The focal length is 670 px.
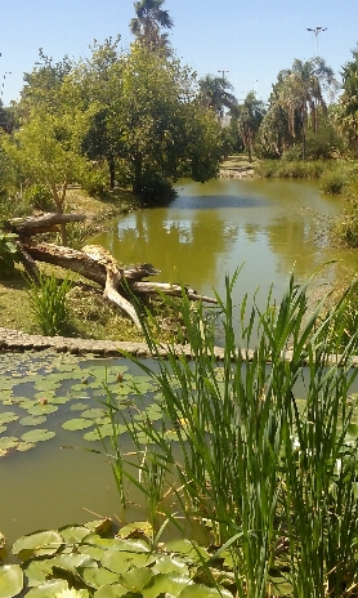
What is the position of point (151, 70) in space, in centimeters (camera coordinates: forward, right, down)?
(2093, -82, -686)

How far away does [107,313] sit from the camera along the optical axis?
7296 millimetres

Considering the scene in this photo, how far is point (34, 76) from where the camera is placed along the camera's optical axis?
21.8m

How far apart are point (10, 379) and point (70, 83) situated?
579 inches

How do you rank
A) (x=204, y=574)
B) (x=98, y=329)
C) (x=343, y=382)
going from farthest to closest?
(x=98, y=329)
(x=204, y=574)
(x=343, y=382)

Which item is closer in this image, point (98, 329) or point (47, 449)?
point (47, 449)

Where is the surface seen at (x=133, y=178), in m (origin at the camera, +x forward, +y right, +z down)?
(20.36, -1.34, -3.55)

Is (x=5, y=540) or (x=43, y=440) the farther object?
(x=43, y=440)

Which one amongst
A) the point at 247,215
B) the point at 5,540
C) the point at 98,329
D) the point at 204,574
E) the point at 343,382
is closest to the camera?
the point at 343,382

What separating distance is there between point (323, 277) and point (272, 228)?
578 cm

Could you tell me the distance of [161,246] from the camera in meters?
13.1

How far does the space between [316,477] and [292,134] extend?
36.1 m

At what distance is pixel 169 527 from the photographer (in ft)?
9.07

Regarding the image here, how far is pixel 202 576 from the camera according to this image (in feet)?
7.23

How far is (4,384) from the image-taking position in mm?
4505

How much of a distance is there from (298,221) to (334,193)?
5748mm

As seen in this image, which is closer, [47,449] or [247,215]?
[47,449]

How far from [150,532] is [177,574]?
1.45ft

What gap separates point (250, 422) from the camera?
1.74 metres

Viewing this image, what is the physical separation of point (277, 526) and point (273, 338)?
727mm

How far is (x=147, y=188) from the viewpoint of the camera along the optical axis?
809 inches

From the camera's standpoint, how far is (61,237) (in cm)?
1064

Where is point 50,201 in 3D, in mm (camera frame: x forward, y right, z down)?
(14520, -2686, -2031)
